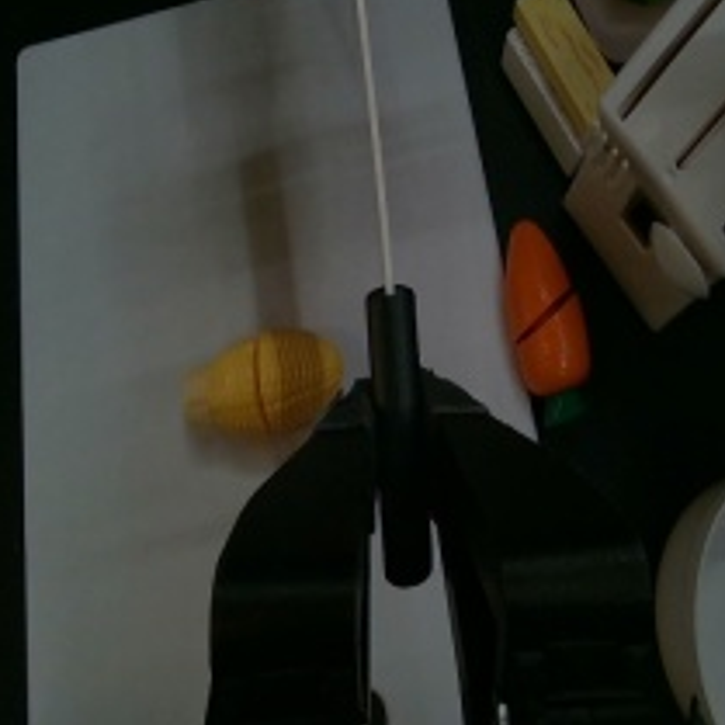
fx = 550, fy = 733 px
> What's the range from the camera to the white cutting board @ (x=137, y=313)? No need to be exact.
Around 313 millimetres
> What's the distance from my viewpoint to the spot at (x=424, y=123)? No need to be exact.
Around 323 millimetres
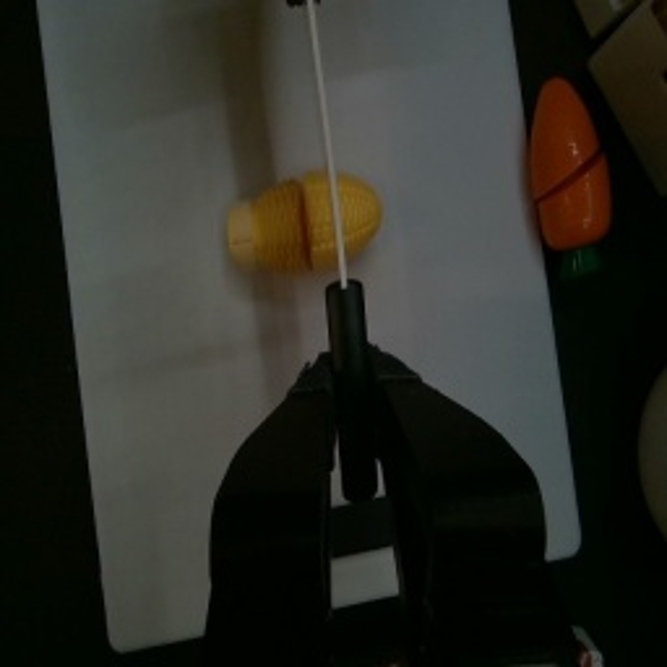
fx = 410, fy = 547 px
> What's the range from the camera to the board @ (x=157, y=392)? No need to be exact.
Around 236 millimetres
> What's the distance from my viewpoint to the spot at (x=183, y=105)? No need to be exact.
Around 236 millimetres
